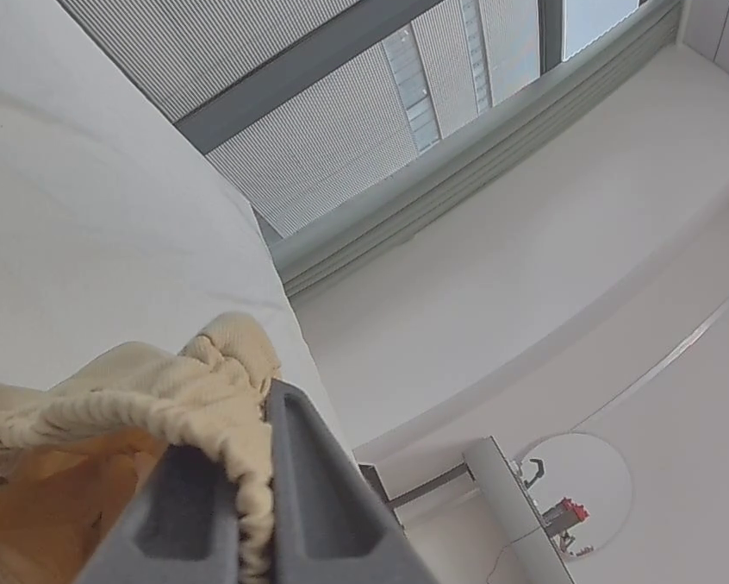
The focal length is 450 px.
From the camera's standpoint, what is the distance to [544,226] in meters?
2.158

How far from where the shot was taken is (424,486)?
2362 millimetres

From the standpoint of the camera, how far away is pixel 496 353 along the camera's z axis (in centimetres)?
205.9

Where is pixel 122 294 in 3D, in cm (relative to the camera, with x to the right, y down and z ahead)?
(-31.5, 1.7, 54.5)

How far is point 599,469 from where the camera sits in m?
2.432

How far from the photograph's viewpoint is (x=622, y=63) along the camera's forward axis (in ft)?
6.856

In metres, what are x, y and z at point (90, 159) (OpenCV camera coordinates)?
(-0.434, -0.195, 0.600)

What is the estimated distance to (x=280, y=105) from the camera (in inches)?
54.41

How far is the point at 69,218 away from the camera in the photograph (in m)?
0.484

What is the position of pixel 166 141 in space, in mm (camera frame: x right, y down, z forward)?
(-509, -376, 1036)

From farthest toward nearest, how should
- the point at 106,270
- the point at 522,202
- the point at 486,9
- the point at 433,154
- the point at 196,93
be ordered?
the point at 522,202, the point at 433,154, the point at 486,9, the point at 196,93, the point at 106,270

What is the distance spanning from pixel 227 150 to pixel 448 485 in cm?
206.2

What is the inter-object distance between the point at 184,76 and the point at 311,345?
1405 mm

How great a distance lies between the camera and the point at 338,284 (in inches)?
90.10

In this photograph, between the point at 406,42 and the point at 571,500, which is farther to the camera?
the point at 571,500

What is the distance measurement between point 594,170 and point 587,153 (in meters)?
0.101

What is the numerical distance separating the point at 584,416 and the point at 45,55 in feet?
9.353

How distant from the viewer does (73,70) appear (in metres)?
0.656

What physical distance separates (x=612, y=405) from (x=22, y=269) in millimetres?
2827

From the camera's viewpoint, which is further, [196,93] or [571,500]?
[571,500]

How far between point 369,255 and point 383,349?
44.8 centimetres

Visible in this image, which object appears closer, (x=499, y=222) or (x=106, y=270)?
(x=106, y=270)

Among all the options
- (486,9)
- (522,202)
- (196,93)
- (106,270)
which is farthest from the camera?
(522,202)
